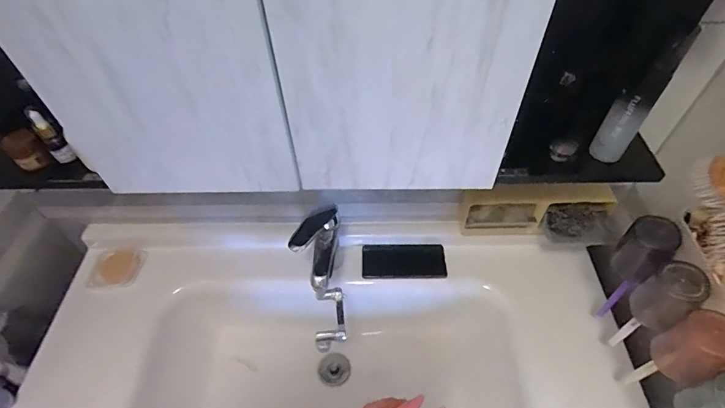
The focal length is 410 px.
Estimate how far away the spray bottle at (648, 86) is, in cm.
50.7
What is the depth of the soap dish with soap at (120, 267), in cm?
80.5
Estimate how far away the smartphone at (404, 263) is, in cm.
79.7
